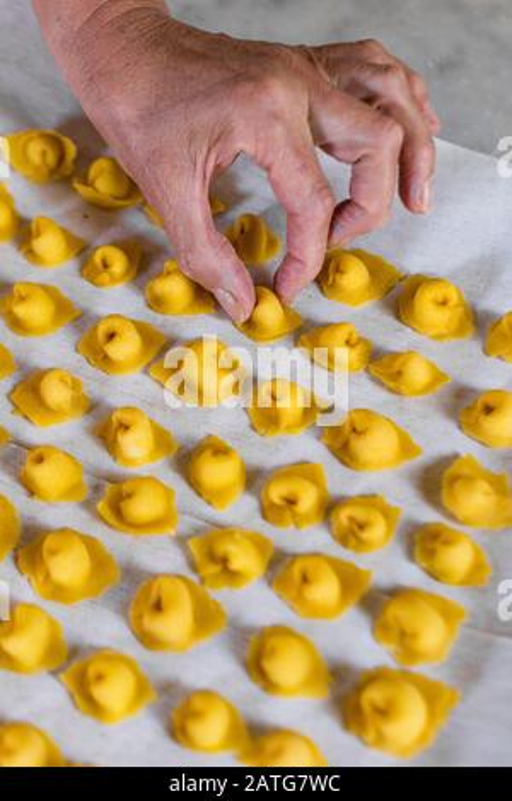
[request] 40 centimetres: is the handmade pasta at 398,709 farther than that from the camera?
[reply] Yep.
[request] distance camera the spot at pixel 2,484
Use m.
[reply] Approximately 0.630 metres.
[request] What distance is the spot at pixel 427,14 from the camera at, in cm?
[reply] Approximately 80.7 centimetres.
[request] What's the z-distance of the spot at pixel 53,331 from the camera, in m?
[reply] Approximately 0.671 metres.
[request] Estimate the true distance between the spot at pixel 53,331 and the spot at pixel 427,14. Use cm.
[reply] Approximately 25.0 centimetres.
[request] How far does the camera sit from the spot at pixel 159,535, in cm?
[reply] Approximately 61.7 centimetres.
